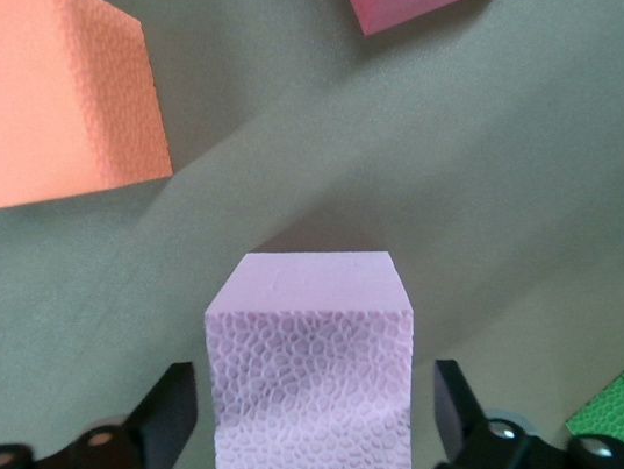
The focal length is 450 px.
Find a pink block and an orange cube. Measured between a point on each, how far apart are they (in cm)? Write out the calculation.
Pink block: pixel (309, 329), depth ≈ 12.9 cm
Orange cube: pixel (66, 125), depth ≈ 12.1 cm
Offset in the image plane ≈ 8.7 cm
Depth offset = 12.9 - 12.1 = 0.8 cm
Straight-line distance = √(offset in the image plane² + depth offset²) = √(8.7² + 0.8²) = 8.7 cm
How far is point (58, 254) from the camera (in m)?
0.187
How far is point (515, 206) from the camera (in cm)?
18.6
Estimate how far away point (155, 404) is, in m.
0.123
